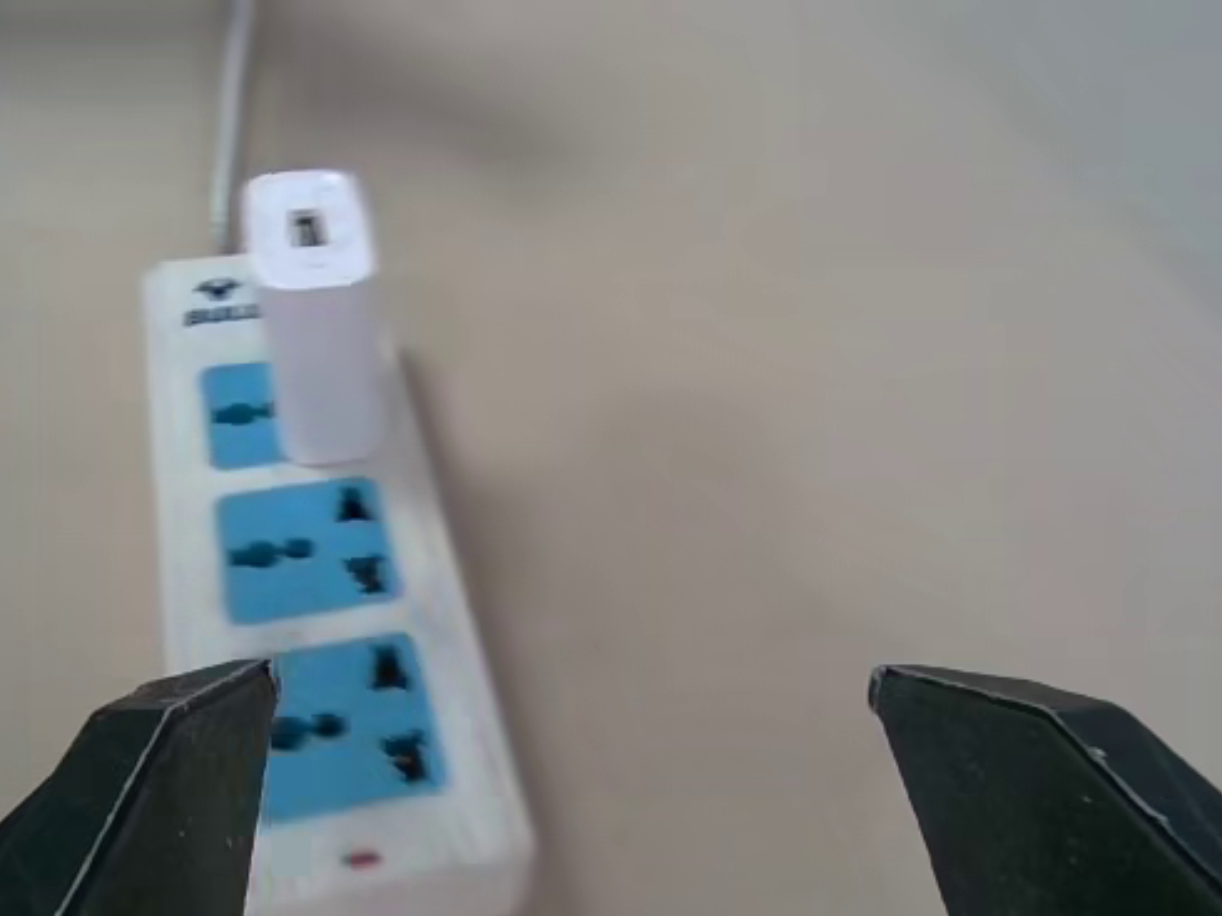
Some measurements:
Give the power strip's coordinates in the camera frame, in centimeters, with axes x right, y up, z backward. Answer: (-3.1, -1.1, -18.8)
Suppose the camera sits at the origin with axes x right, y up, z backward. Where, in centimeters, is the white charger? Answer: (-3.6, 5.4, -18.7)
